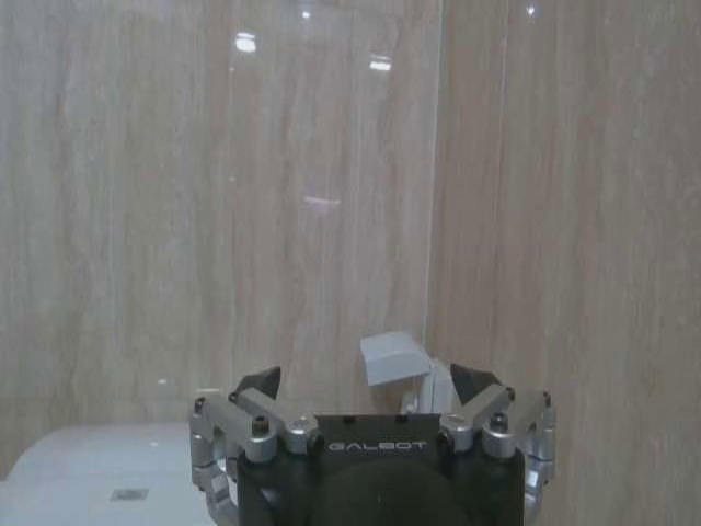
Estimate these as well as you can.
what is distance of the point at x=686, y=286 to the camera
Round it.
Approx. 10 inches.

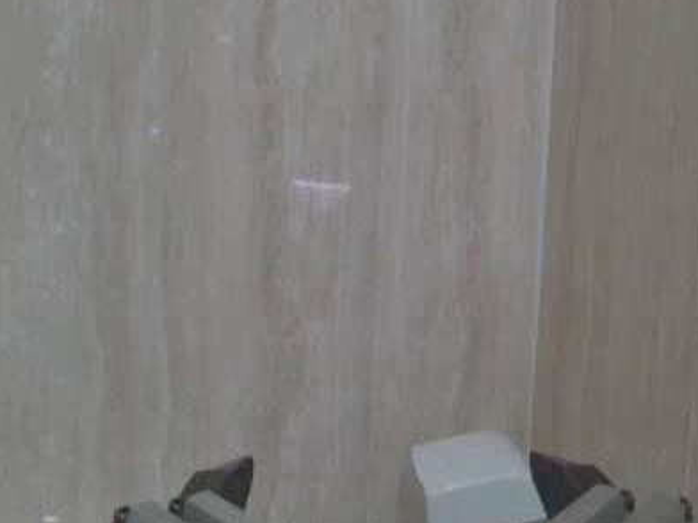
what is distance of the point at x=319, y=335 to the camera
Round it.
Approx. 23 inches.

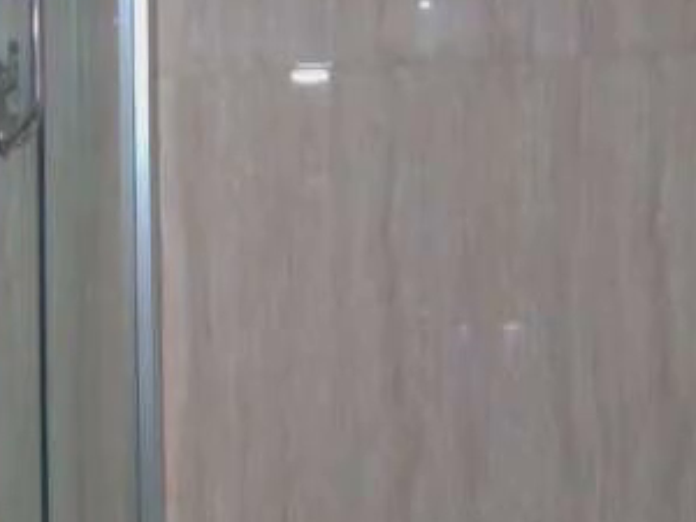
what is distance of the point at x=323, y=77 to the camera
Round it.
Approx. 46 inches.

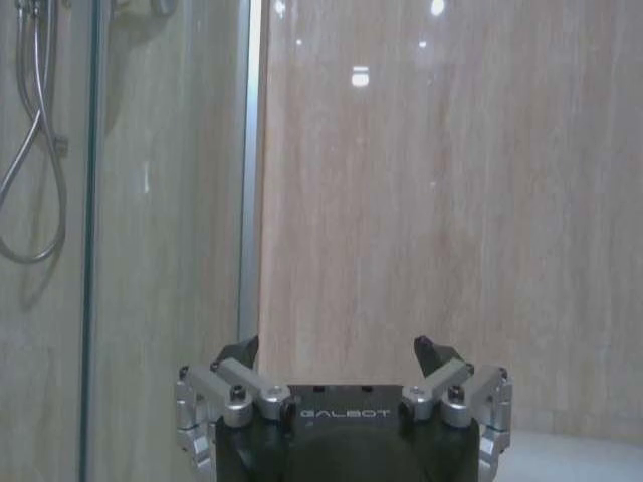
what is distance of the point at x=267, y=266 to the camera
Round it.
Approx. 26 inches.

